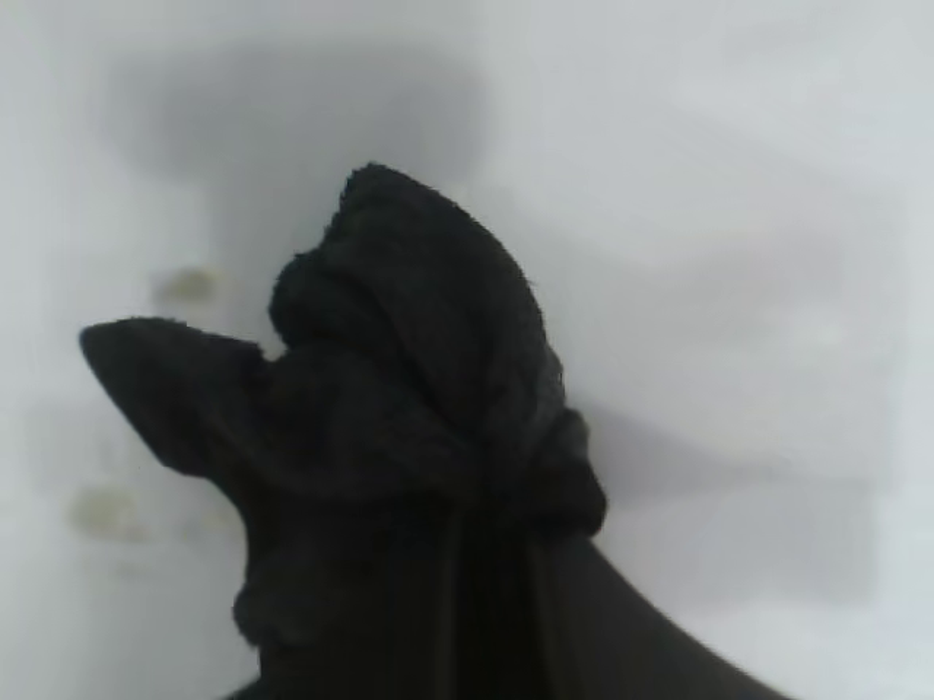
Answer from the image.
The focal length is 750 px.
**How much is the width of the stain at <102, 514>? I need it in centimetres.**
1.3 centimetres

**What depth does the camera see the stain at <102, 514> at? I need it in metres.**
0.192 metres

